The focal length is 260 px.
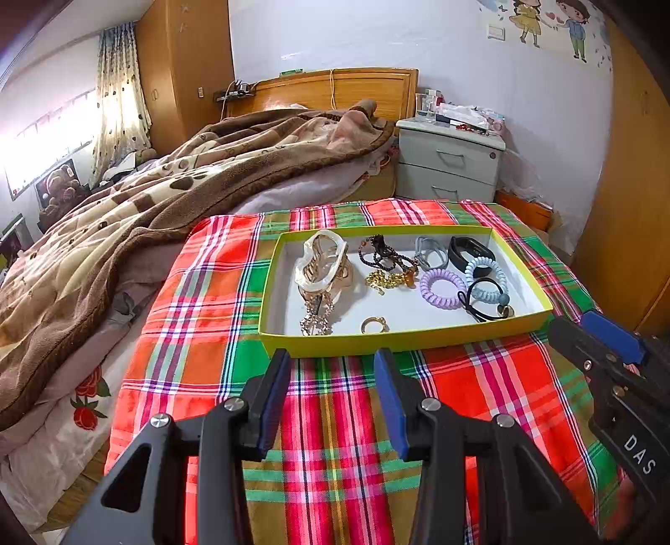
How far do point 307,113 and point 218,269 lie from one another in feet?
3.537

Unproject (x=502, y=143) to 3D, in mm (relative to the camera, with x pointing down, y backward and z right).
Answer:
(-493, -629, 584)

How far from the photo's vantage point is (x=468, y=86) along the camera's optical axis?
2.737ft

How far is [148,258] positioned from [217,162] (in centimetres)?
63.0

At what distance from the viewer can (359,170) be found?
0.733 metres

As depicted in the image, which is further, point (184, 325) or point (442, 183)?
point (442, 183)

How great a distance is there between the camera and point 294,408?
17.5cm

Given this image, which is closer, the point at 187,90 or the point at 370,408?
the point at 370,408

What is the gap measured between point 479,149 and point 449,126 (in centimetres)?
15.9

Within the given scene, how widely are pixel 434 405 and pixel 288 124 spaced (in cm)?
120.9

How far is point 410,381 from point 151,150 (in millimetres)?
2567

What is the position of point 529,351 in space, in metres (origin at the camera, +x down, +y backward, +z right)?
(0.061, -0.189, 0.192)

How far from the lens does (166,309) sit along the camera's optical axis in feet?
0.829

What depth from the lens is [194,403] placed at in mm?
174

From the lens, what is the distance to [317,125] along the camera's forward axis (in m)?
0.947

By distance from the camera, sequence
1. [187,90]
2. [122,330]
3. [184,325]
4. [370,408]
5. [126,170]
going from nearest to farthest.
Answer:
[370,408]
[184,325]
[122,330]
[187,90]
[126,170]

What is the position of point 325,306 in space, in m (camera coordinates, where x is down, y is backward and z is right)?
(0.017, -0.244, -0.005)

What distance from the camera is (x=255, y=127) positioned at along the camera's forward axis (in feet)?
3.623

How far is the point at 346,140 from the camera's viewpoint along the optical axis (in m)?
0.768

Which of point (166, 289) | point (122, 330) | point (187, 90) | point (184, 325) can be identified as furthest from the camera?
point (187, 90)

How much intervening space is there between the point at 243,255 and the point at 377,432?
0.849 feet

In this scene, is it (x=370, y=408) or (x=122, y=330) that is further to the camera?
(x=122, y=330)

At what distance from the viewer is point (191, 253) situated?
0.335 metres
